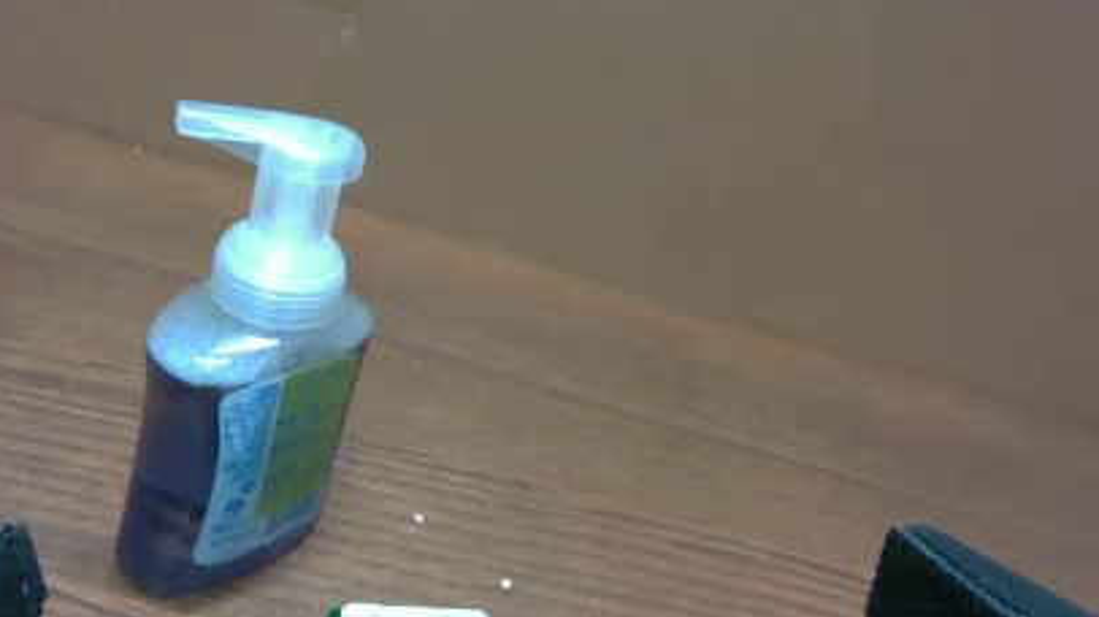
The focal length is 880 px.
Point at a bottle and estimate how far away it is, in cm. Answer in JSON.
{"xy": [261, 334], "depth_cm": 27.1}
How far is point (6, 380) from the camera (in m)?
0.376
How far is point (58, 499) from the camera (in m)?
0.327
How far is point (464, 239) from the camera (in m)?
0.636
